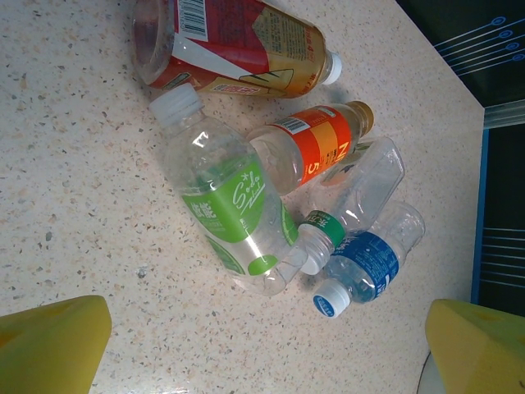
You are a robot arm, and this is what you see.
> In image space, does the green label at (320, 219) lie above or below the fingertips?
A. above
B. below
A
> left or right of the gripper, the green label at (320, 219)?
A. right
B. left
A
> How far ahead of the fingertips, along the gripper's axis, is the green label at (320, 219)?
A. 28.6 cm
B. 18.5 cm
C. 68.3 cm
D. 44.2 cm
B
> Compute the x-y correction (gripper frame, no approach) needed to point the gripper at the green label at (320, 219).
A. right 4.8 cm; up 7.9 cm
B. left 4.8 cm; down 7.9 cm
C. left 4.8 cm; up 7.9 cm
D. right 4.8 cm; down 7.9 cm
D
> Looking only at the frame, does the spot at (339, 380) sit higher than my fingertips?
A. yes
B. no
B
